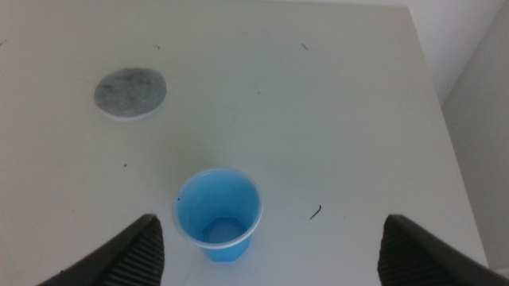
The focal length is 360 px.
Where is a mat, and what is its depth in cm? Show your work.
Pixel: (130, 94)
Opposite edges: (94, 94), (166, 94)
Size in the image = 166 − 94 = 72 px
Physical size ≈ 9.1 cm
Distance = focal length × physical size / size in the image = 360 × 9.1 / 72 = 45.5 cm
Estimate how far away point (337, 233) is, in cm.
34.7
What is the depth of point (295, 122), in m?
0.429
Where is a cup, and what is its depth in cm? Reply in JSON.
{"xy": [218, 212], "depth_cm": 34.5}
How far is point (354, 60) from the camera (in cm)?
49.4
